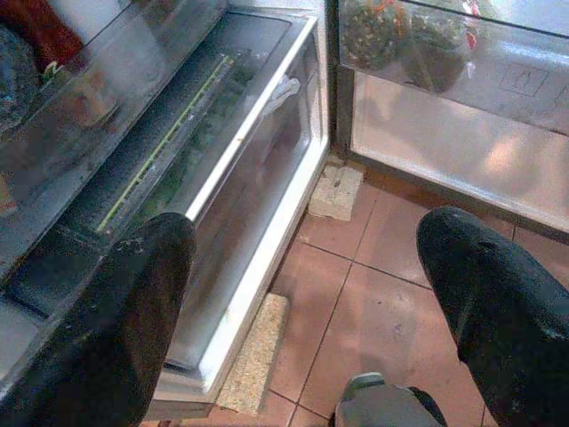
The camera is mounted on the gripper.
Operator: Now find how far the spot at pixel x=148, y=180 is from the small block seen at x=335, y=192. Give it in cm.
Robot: 43.4cm.
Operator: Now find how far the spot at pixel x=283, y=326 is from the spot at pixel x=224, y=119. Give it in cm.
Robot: 40.8cm.
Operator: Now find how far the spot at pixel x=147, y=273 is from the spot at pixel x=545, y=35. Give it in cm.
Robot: 40.3cm.
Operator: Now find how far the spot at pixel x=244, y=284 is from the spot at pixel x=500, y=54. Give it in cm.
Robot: 46.1cm.
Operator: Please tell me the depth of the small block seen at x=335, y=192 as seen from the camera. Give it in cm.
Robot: 74.9cm.
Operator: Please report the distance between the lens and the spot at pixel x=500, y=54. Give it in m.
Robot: 0.341m.
